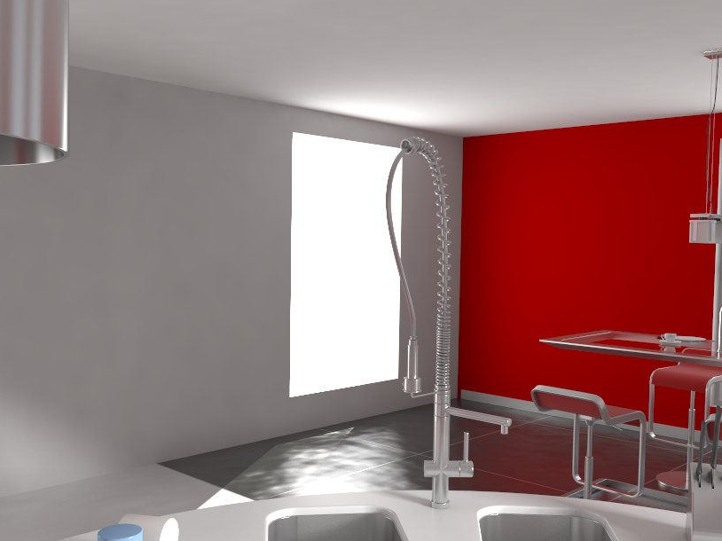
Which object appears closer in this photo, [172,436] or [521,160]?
[172,436]

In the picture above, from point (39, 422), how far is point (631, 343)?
3.56 meters

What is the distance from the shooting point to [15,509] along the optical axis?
451 centimetres

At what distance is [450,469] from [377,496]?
0.23m

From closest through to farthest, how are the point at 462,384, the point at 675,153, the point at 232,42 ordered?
the point at 232,42 < the point at 675,153 < the point at 462,384

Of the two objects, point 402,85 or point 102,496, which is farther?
point 402,85

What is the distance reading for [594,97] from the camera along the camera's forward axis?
18.1 feet

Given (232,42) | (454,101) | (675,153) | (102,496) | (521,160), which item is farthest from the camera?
(521,160)

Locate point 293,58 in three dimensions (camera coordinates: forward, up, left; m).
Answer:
(4.58, 1.22, 0.39)

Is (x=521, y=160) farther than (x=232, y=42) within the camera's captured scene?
Yes

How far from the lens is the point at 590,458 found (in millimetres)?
3886

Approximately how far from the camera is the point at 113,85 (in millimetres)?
5135

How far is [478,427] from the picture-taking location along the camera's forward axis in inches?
259

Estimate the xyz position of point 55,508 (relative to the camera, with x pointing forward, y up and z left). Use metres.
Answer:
(4.53, -1.36, 1.74)

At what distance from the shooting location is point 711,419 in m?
3.22

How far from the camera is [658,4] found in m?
3.40

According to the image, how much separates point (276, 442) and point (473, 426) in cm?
171

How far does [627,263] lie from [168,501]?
4.15 m

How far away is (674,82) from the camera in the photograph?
496 centimetres

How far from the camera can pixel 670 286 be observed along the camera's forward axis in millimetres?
6318

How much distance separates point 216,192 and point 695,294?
12.5ft

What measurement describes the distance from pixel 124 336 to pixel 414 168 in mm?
3196

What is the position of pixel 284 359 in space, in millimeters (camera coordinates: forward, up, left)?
(6236, -706, 605)
